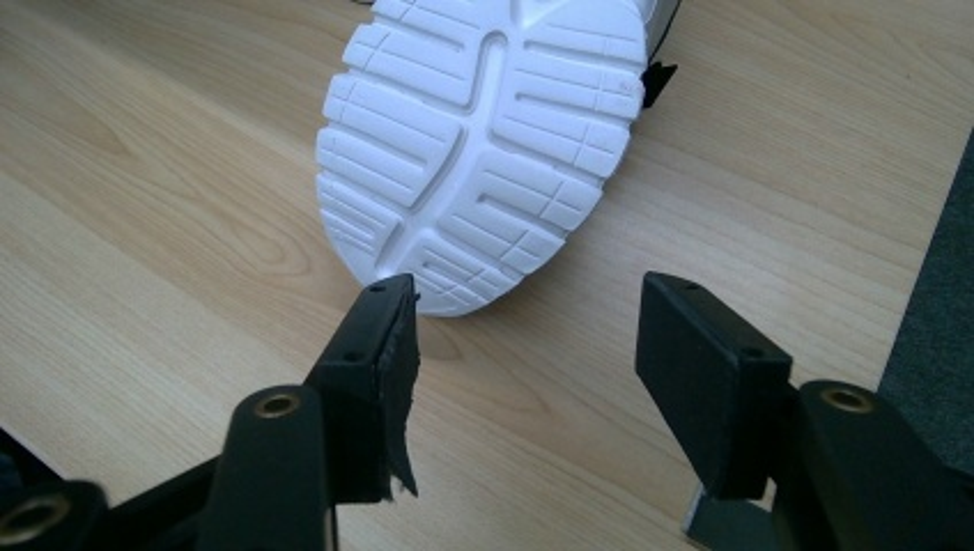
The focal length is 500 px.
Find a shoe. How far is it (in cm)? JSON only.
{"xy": [485, 97], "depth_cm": 15.8}
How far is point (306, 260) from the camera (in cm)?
21.9
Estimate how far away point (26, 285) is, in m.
0.22
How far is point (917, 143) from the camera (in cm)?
21.9
